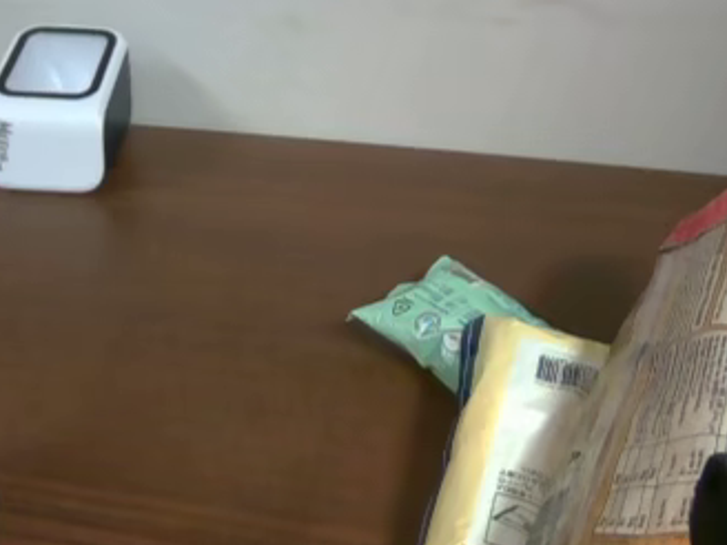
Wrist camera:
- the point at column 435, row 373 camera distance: 35.9 centimeters
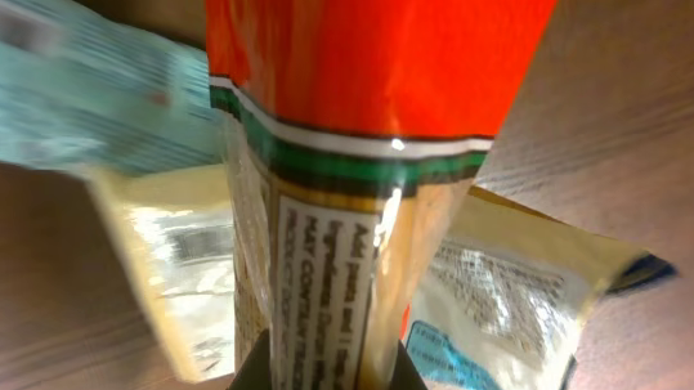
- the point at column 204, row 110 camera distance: 18.4 centimeters
